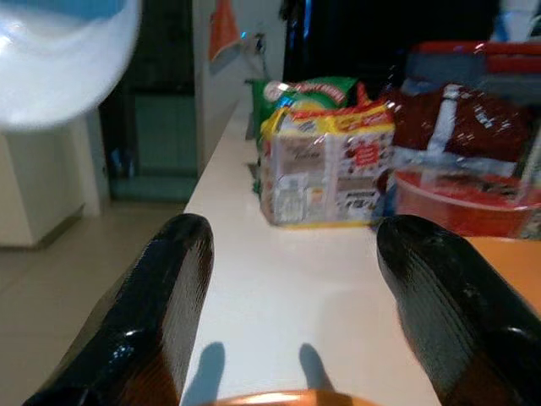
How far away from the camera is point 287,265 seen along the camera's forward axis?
1.069ft

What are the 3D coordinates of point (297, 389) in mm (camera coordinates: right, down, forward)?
(17, 111, 199)

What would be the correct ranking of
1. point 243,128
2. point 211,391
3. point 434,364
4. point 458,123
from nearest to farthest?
point 434,364 < point 211,391 < point 458,123 < point 243,128

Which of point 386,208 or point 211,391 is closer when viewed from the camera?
point 211,391

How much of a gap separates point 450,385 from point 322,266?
0.851 ft

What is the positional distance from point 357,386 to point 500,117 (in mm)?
311

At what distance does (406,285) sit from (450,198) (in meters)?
0.23

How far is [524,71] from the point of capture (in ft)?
1.27

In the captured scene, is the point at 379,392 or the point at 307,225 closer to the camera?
the point at 379,392

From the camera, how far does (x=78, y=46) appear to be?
0.23m

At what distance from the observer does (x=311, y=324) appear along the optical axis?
0.822 ft

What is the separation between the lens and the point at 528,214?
27.2 cm

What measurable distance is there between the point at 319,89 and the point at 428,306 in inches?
16.11

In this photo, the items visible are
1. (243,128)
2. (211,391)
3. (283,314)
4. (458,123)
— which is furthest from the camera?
(243,128)

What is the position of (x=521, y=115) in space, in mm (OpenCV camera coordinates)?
(263, -85, 354)

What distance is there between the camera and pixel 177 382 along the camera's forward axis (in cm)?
7.0

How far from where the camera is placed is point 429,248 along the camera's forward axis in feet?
0.25

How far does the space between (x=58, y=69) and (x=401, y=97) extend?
347mm

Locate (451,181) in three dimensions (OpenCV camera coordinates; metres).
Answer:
(0.172, -0.015, 0.319)

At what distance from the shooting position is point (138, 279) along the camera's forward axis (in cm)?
6.6

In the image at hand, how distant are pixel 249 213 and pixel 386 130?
0.19 m

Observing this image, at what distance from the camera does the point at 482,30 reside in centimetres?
46.1

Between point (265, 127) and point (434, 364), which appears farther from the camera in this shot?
point (265, 127)
